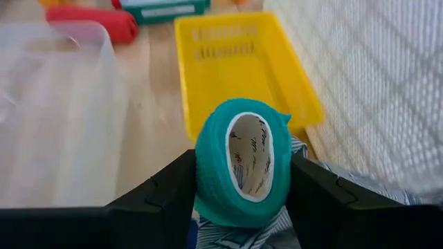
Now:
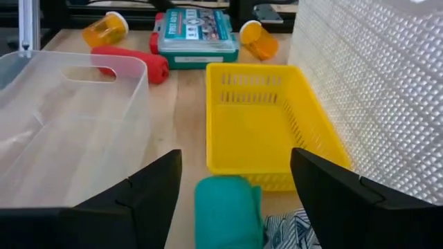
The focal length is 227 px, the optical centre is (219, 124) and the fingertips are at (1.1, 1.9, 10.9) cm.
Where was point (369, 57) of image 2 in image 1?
[339, 5]
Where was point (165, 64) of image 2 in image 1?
[131, 21]
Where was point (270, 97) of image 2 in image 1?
[247, 47]
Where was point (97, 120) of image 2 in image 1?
[71, 93]
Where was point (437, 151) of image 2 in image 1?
[391, 103]
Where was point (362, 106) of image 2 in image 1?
[331, 56]
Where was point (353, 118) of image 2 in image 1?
[323, 68]
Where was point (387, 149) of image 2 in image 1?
[351, 98]
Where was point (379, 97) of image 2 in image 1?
[346, 48]
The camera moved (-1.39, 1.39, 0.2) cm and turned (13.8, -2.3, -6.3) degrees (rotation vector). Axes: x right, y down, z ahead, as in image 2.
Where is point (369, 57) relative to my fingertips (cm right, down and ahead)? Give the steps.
Match in image 1: (339, 5)
Lens distortion: small
With the camera's turn undone = (339, 5) rotated by (-13.8, 2.3, 6.3) degrees = (349, 79)
Parallax in y = 79 - 57 = 22 px
Pixels from centre = 79 - 124 = -45 px
Depth = (focal length × move down - pixels from centre × move ahead) / parallax = (227 × 1.39 - (-45) × 0.2) / 22 = (315.53 - (-9)) / 22 = 324.53 / 22 = 14.8 cm
Right of the camera ≈ 10.0 cm
Down from the camera ≈ -4.4 cm
Offset = (right, down, depth) - fingertips = (10.0, -4.4, 14.8) - (1.1, 1.9, 10.9) = (8.9, -6.3, 3.9) cm
If I closed now, would that point be between the fingertips? no
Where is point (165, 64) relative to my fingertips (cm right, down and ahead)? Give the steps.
Match in image 1: (131, 21)
Lens distortion: small, but the parallax is too slight for a reliable depth
Depth by eye ≈ 32.9 cm
Right of the camera ≈ -8.0 cm
Down from the camera ≈ -8.8 cm
Offset = (right, down, depth) - fingertips = (-8.0, -8.8, 32.9) - (1.1, 1.9, 10.9) = (-9.1, -10.7, 22.0) cm
If I closed now, would that point be between the fingertips? no
